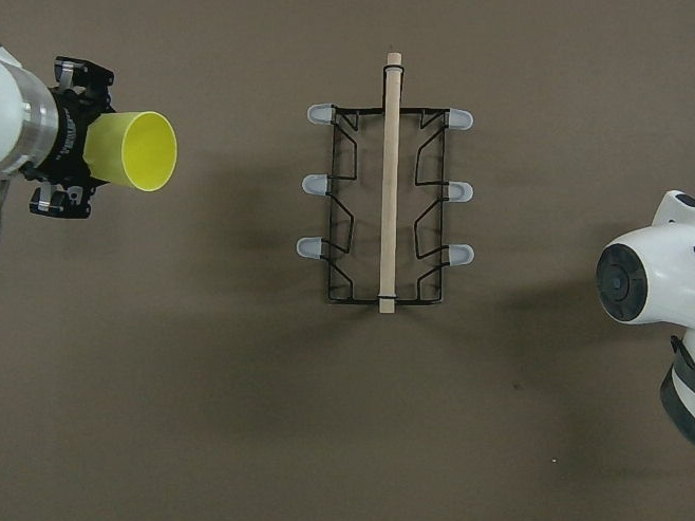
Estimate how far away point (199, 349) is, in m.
0.841
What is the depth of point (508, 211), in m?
0.853
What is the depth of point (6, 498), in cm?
81.5
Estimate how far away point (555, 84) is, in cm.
87.9
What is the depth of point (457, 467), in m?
0.818
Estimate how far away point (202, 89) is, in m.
0.876
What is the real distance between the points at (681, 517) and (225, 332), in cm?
55.9
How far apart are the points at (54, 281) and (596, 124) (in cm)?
66.7
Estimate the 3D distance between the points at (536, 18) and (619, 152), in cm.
19.2
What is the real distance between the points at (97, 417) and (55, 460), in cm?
6.3
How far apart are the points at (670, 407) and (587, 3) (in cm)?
49.0
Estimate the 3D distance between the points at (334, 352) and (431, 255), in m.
0.160
